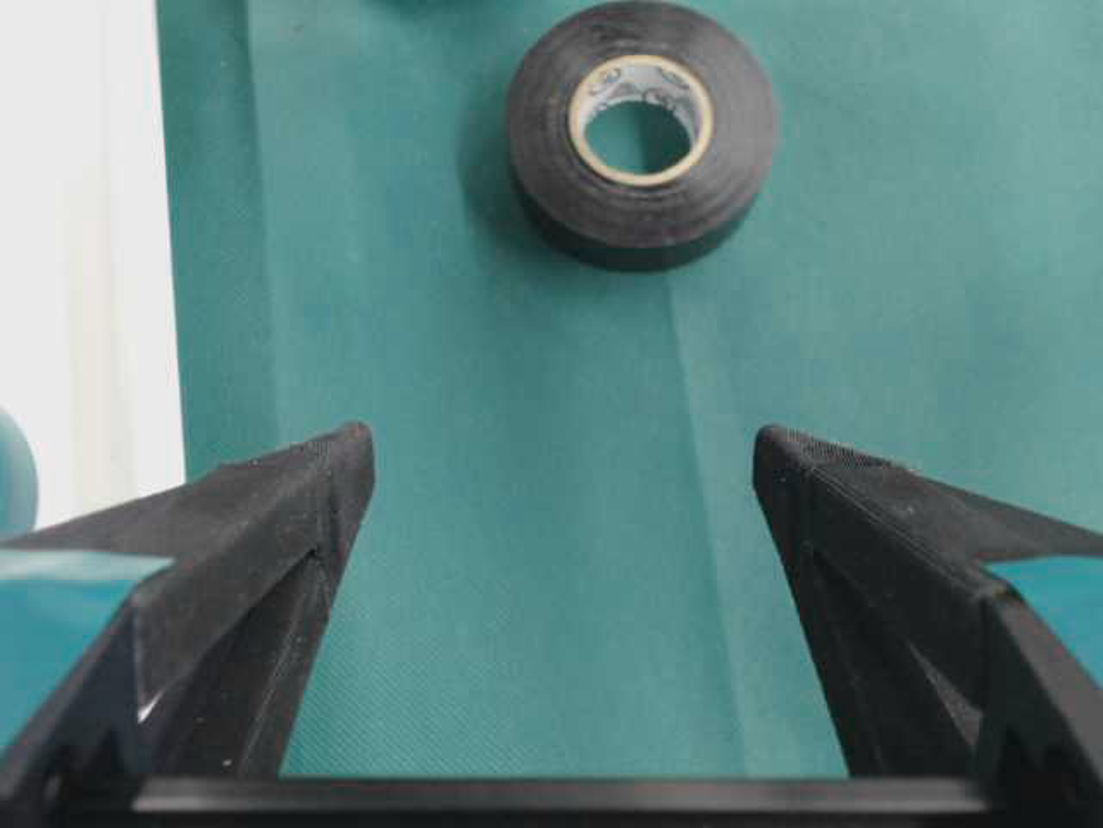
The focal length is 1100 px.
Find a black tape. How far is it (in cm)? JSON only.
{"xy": [617, 225], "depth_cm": 27.7}
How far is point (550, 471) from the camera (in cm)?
27.9
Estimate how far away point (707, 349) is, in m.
0.287
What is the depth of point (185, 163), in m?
0.301
